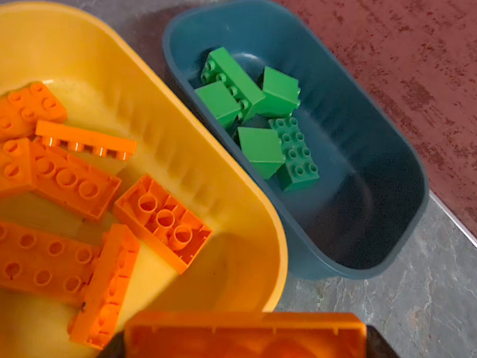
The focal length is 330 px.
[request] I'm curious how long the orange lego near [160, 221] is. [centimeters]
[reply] Somewhere around 6.4 cm.
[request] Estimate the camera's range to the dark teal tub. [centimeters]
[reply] Estimated at 32.2 cm.
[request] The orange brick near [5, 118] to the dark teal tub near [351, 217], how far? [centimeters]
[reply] The distance is about 29.8 cm.
